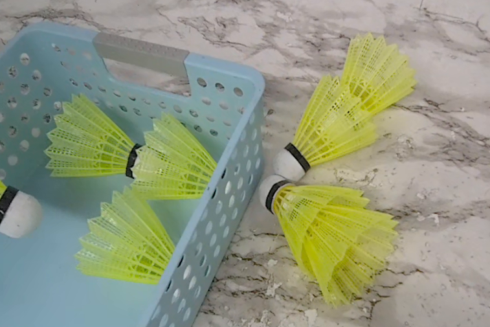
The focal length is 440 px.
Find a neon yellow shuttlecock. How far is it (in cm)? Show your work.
Location: (127, 245)
Edge pixels: (112, 278), (146, 202)
Size in pixels = √((146 - 112)² + (278 - 202)²) = 83 px
True size ≈ 5.1 cm
Depth = focal length · true size / size in pixels = 440 · 5.1 / 83 = 27.0 cm
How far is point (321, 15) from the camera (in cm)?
44.9
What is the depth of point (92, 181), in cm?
36.0
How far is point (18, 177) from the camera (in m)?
0.347
